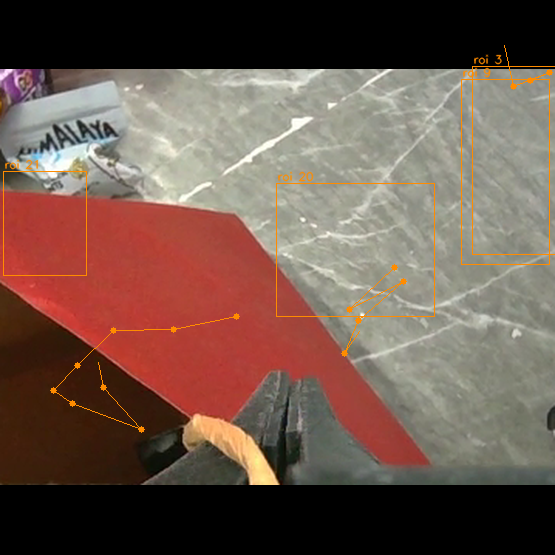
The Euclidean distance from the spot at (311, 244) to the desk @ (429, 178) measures 5.2 inches.
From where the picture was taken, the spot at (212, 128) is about 20.4 inches away.
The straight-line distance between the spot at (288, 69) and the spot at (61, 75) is 7.5 inches.
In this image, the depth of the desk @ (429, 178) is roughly 21.5 inches.
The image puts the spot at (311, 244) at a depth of 19.7 inches.
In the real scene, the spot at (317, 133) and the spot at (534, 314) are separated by 9.8 inches, point to point.
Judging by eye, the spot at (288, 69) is 21.7 inches from the camera.
